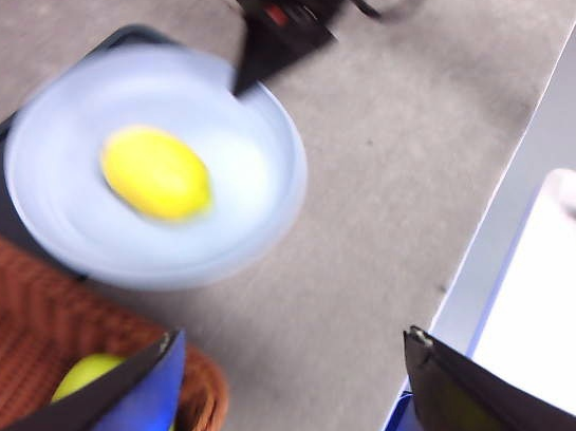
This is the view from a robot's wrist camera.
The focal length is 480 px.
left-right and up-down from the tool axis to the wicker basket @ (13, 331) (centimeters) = left by 20.6 / down by 10.9
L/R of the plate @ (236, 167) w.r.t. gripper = left
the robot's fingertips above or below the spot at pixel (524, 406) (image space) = above
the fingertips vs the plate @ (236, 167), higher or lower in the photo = lower
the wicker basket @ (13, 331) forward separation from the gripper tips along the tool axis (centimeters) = 19.2
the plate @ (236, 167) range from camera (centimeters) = 40.2
